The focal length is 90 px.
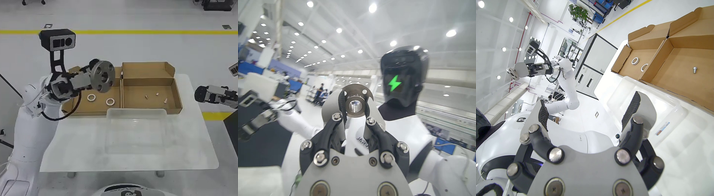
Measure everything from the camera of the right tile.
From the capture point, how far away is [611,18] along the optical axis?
11.465 feet

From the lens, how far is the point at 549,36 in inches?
196.09

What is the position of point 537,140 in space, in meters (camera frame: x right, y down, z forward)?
(-0.039, 0.033, 0.067)

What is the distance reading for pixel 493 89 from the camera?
4349 mm

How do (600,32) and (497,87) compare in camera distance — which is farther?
(497,87)

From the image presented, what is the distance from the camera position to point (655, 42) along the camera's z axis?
43.6cm

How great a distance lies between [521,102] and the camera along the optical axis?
5.540 m

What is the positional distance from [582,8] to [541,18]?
271.6 cm

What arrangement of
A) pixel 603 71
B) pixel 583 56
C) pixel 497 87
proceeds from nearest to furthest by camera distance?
1. pixel 583 56
2. pixel 603 71
3. pixel 497 87

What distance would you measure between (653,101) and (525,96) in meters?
6.810

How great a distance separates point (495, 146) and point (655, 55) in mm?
737

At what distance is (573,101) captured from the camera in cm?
65.8

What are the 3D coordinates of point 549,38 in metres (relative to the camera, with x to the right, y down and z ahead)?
(-2.301, -3.296, 5.024)

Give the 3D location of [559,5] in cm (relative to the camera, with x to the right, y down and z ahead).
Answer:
(-150.6, -456.7, 418.8)

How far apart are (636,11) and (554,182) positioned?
127.62 inches

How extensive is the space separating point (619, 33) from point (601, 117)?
2471mm

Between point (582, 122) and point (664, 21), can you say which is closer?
point (664, 21)

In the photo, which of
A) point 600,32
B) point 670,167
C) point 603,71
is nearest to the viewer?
point 670,167

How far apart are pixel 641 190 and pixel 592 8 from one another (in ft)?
15.587

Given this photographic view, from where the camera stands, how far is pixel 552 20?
15.200ft

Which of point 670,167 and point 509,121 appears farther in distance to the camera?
point 509,121

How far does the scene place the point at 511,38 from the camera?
13.860 feet

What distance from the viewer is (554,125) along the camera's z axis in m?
0.483
